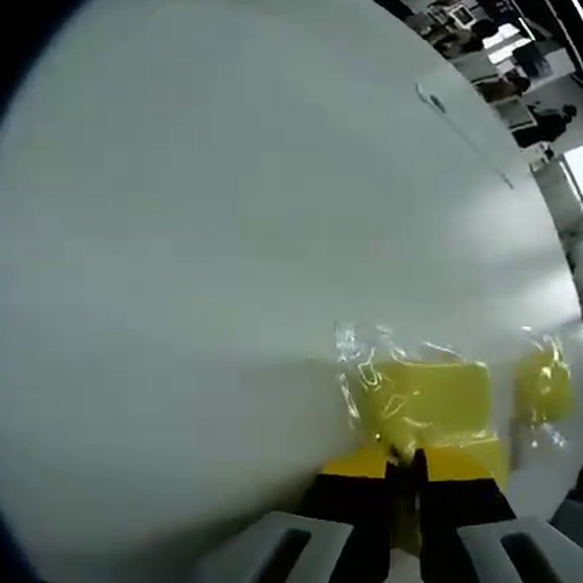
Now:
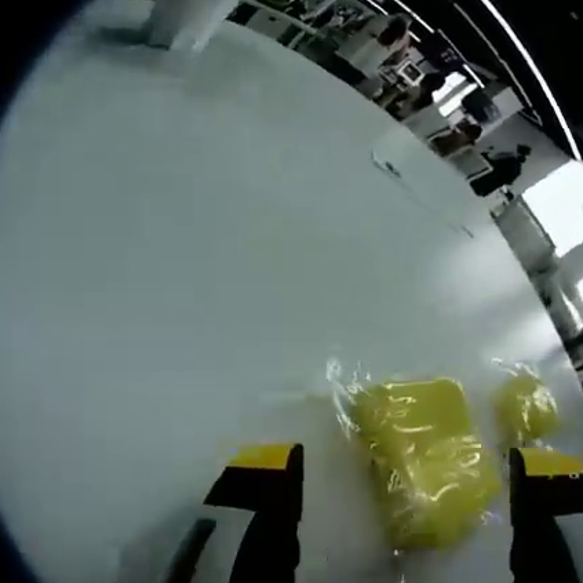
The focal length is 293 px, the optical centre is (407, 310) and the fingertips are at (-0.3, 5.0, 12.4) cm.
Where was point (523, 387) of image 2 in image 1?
[546, 361]
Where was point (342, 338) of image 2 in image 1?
[365, 293]
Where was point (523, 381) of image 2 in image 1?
[546, 355]
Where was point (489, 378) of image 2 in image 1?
[511, 345]
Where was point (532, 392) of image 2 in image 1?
[552, 369]
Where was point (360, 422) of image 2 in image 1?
[368, 410]
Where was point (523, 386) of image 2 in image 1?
[545, 361]
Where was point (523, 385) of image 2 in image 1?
[545, 359]
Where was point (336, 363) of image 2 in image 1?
[351, 334]
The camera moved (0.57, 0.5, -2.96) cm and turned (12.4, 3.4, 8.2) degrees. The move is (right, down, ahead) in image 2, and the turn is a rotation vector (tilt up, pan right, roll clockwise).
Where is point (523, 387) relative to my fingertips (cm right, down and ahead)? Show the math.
In image 1: (546, 361)
Lens distortion: too large to triangulate
Depth ~ 29.5 cm
Right of the camera ~ 12.7 cm
Down from the camera ~ 8.4 cm
From the fingertips = (right, down, depth) - fingertips = (12.7, 8.4, 29.5) - (-0.3, 5.0, 12.4) = (13.0, 3.4, 17.1) cm
Between the fingers? no
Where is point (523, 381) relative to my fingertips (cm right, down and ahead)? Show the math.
In image 1: (546, 355)
Lens distortion: too large to triangulate
Depth ~ 30.3 cm
Right of the camera ~ 12.9 cm
Down from the camera ~ 7.9 cm
From the fingertips = (right, down, depth) - fingertips = (12.9, 7.9, 30.3) - (-0.3, 5.0, 12.4) = (13.2, 2.9, 17.9) cm
Between the fingers? no
